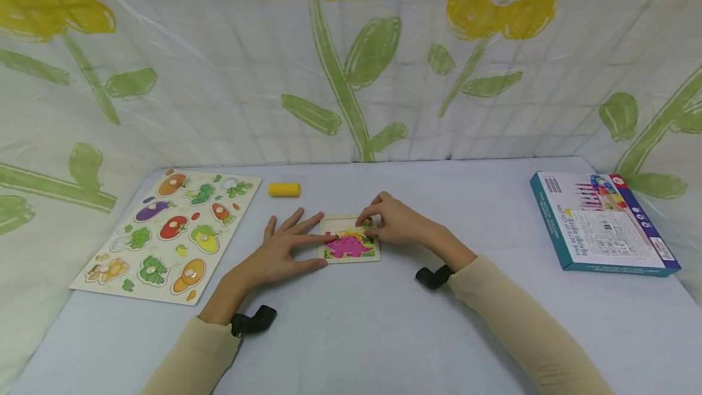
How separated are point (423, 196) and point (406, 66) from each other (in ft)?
0.915

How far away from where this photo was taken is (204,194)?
607 millimetres

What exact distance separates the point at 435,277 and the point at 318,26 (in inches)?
17.25

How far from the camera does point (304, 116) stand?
1.712 ft

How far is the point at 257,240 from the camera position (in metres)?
0.538

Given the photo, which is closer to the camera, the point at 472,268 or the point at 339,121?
the point at 472,268

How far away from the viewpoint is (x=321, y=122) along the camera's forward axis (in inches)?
20.90

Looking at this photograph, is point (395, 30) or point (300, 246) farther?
point (300, 246)

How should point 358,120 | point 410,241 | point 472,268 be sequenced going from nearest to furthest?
point 472,268
point 410,241
point 358,120

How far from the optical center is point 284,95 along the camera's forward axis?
493 mm

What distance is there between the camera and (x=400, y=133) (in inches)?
22.21

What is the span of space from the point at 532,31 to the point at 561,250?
38.8 centimetres

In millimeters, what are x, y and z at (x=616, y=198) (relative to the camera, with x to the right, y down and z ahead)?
(501, 2, 506)

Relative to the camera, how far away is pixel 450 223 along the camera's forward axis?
1.909ft

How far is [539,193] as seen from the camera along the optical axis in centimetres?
54.3

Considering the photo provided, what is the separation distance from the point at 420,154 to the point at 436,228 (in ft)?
0.832

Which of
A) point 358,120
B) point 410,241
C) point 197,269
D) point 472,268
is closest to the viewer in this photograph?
point 472,268

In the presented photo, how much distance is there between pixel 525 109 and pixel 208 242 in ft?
2.115

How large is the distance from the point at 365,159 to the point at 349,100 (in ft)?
0.535

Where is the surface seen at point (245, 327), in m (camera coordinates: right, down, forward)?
(-0.149, 0.206, 0.414)

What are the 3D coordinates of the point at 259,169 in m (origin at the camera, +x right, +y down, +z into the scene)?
(-0.208, -0.071, 0.660)

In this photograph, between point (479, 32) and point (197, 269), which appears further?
point (197, 269)

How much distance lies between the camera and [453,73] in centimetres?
47.0
